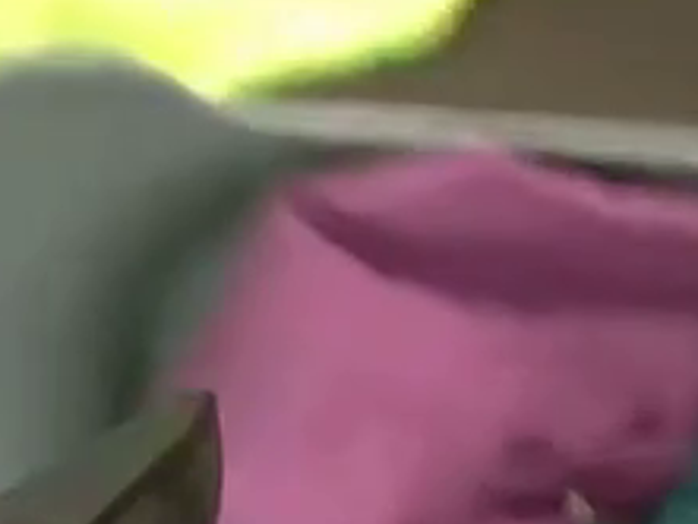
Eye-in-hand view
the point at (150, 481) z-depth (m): 0.084
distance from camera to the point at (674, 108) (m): 0.250
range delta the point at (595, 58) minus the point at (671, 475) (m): 0.038
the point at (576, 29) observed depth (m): 0.255
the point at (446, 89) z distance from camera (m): 0.261
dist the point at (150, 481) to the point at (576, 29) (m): 0.202
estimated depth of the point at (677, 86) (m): 0.250
